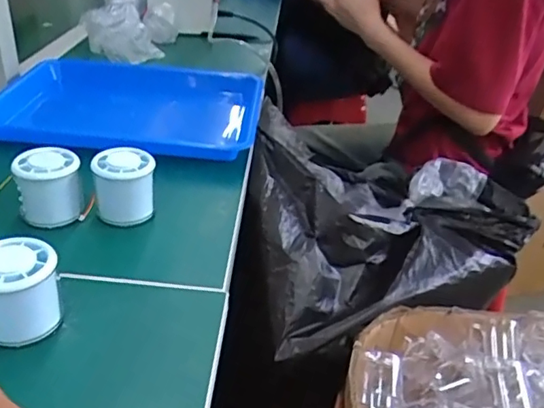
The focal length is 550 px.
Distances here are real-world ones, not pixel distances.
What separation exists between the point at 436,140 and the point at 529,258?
0.770 m

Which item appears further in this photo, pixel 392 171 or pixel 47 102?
pixel 392 171

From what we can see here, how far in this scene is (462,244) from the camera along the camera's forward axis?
2.756ft

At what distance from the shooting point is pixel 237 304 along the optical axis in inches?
26.92

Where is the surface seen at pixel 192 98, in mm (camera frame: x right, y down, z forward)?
(-123, -164, 846)

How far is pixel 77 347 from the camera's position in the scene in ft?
1.329

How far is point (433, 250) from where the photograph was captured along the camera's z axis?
2.668ft

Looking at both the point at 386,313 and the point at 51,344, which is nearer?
the point at 51,344

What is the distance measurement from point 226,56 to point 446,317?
618 millimetres

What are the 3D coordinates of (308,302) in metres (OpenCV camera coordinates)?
(0.047, 0.127, 0.705)

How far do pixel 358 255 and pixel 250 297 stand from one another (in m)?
0.171

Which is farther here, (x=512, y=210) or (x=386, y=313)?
(x=512, y=210)

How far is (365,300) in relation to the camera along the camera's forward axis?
0.785 meters

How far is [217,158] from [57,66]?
34.9cm

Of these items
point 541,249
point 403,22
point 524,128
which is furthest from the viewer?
point 541,249

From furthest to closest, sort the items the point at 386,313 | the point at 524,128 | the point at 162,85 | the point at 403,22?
the point at 403,22 > the point at 524,128 > the point at 162,85 > the point at 386,313

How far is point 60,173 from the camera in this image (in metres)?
0.485

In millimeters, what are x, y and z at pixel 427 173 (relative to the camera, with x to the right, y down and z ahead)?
(250, -49, 876)

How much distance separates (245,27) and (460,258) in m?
0.657

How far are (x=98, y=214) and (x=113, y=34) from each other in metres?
0.456

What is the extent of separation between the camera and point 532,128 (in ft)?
3.428

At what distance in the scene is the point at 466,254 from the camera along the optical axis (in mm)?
831

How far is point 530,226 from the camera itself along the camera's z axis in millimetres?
856
